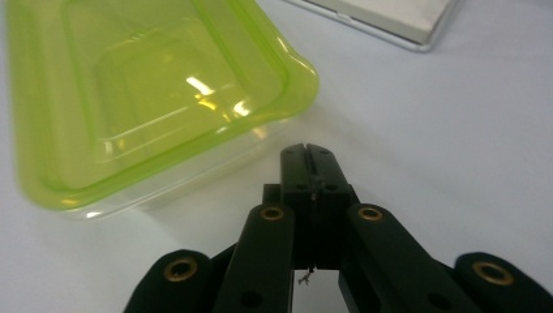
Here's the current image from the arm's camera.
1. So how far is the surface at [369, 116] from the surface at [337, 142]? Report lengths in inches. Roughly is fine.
1
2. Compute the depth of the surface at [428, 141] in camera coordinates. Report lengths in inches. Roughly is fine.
6
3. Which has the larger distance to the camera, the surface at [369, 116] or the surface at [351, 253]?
surface at [369, 116]
